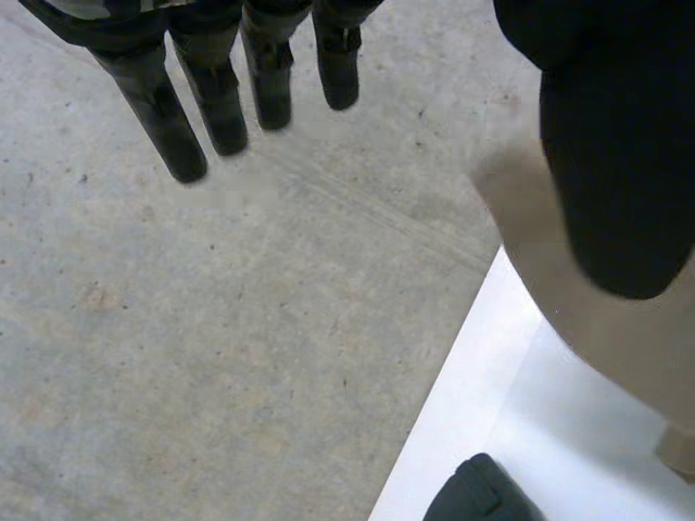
Tell me by how much point (386, 413) is farther from the camera than point (568, 354).

Point (386, 413) is farther by 22.2 cm.

Tell me by how much point (135, 332) is farther from the camera than point (594, 444).

Point (135, 332) is farther by 25.9 cm.

Less than 20 cm from the camera: is that where point (404, 427) is? (Y/N)

N

How far into the scene is point (340, 225), counting from the camera?

About 52.8 cm from the camera.

Determine whether point (144, 332) is located at a distance greater than 40 cm from the camera. (Y/N)

Y

